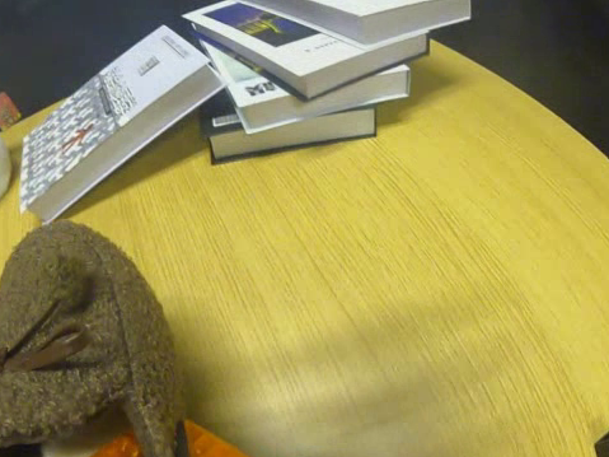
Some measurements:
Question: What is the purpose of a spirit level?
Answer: A spirit level is used to check whether a surface is perfectly horizontal or vertical.

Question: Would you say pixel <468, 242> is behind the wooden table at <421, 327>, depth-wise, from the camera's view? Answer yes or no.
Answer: Yes.

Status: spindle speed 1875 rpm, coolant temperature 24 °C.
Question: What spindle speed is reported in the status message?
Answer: 1875 rpm

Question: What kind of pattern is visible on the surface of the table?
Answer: Wood grain lines

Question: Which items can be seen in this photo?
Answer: The photo shows several books, a fuzzy brown object and part of something orange on a yellowish table.

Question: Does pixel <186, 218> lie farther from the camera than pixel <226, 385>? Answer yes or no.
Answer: Yes.

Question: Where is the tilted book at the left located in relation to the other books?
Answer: The tilted book is leaning against the left side of the stack of books.

